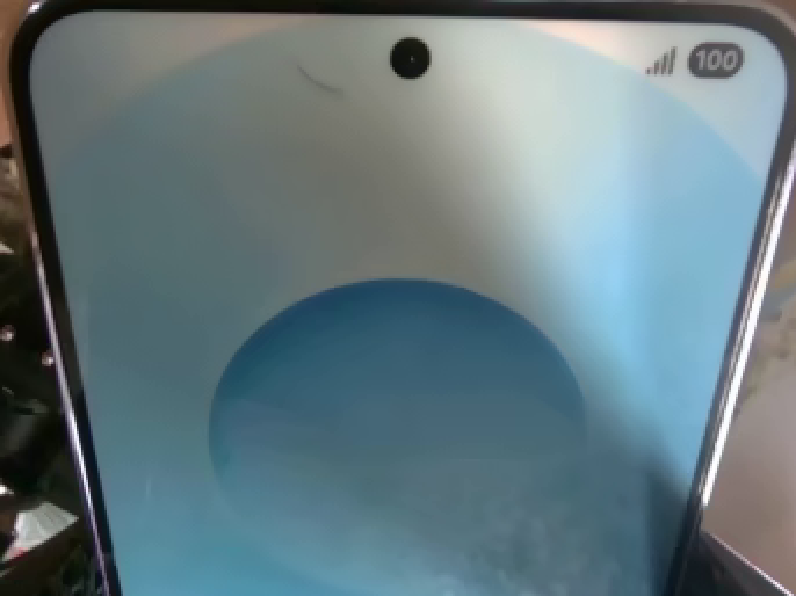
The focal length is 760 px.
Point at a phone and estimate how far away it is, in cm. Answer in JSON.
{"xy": [407, 202], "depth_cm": 7.1}
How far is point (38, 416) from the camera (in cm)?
42.6
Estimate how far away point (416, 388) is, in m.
0.079
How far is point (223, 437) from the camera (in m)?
0.081
